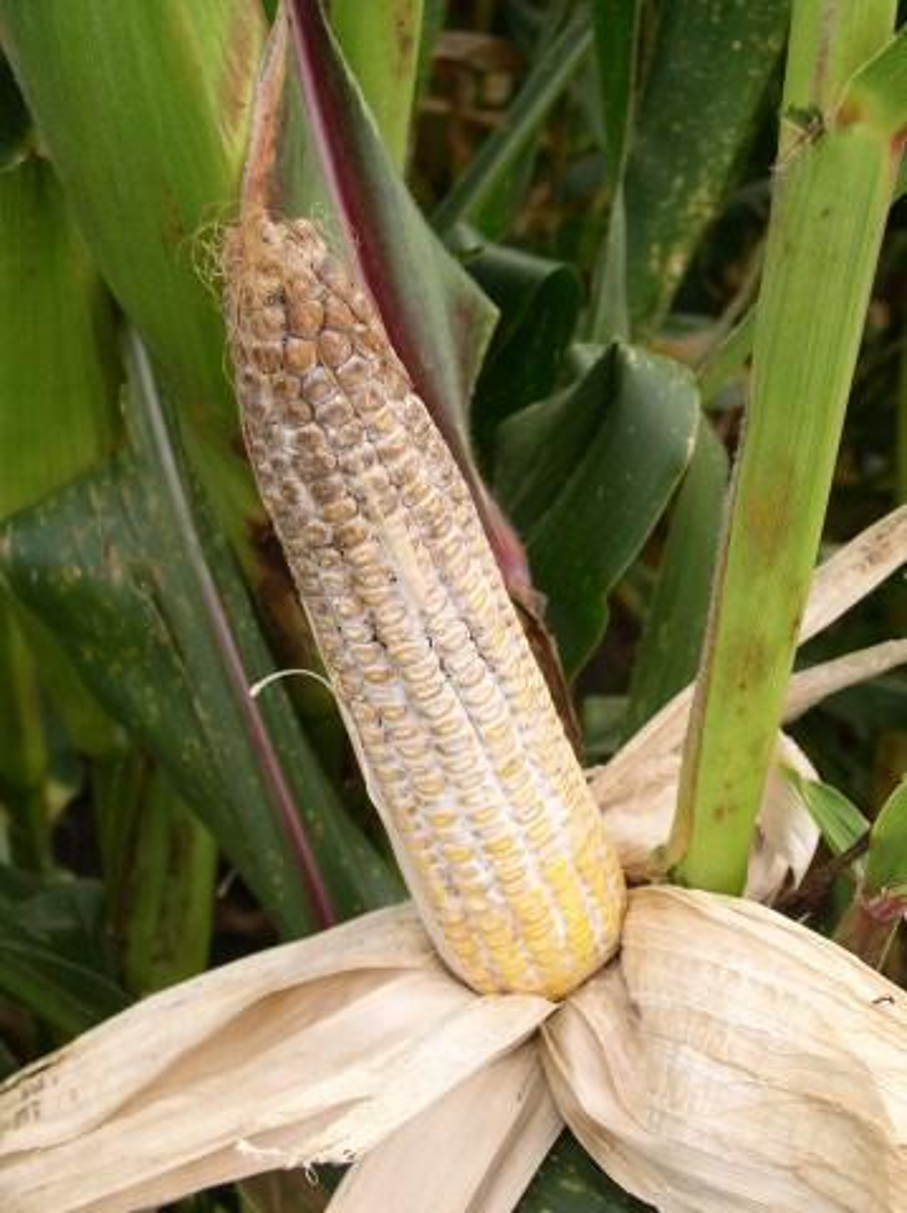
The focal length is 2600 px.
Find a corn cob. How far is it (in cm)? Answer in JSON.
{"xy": [415, 630], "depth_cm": 55.5}
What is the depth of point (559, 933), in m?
0.60
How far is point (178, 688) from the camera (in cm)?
71.3
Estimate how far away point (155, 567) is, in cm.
71.1
